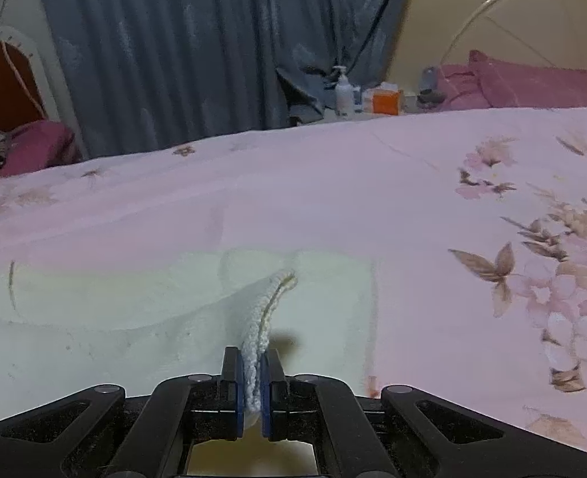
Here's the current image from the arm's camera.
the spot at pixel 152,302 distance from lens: 270 millimeters.
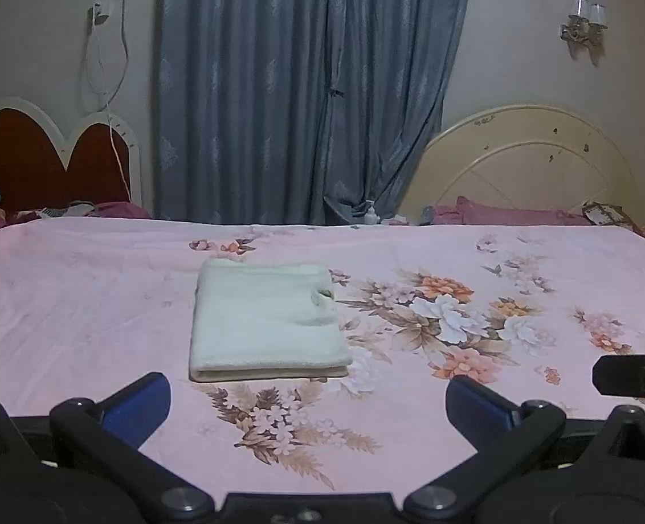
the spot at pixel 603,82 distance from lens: 1972 millimeters.
